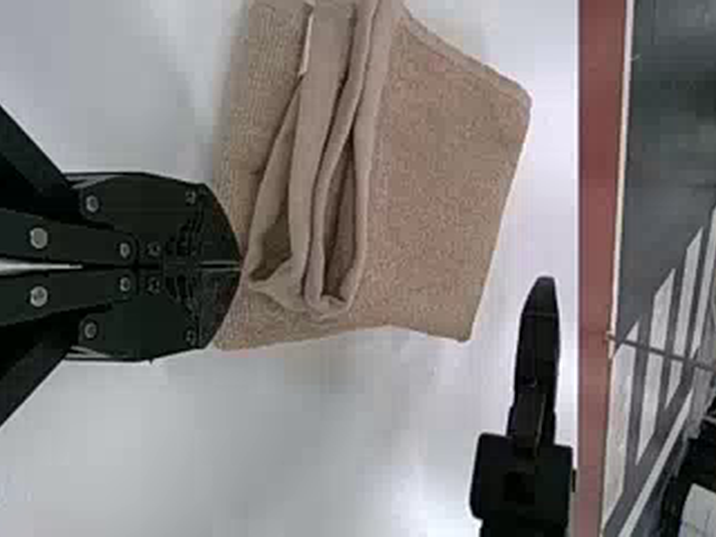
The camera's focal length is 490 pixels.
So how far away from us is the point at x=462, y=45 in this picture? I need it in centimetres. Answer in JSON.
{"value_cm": 35.6}
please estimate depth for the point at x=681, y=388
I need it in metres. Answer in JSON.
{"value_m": 5.861}
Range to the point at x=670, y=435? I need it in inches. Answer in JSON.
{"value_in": 238.1}
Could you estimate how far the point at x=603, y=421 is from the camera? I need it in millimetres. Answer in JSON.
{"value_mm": 3763}
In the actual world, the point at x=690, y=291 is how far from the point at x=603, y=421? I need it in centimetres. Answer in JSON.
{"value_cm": 228.2}
